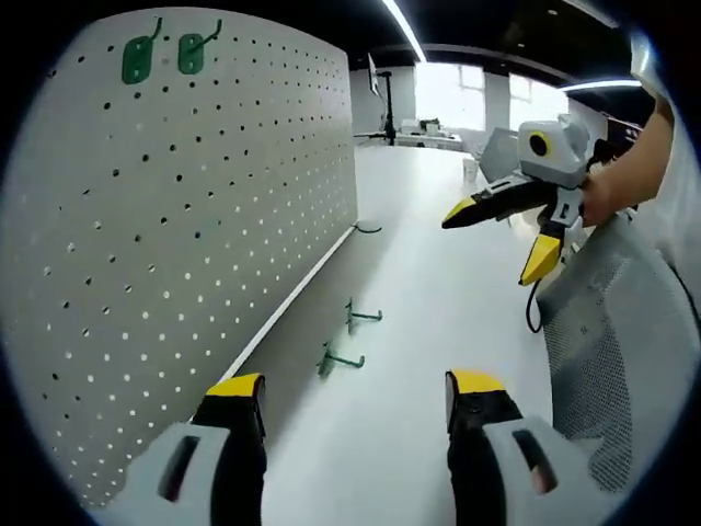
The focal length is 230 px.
Query: In this image, which is closer: pixel column 546, row 241 or pixel column 282, row 420? Answer in a sentence.
Result: It looks like pixel column 546, row 241 is nearer.
Query: distance pixel column 329, row 312 and pixel column 546, row 241
Tell me briefly.
Result: Estimated: 10.1 inches.
Query: Say how far pixel column 495, row 343 is from pixel column 282, row 420. Answer in a sentence.
Result: It comes to 9.9 inches.
Query: Depth estimate for pixel column 495, row 343, please. Tell me briefly.
Result: Depth: 9.0 inches.
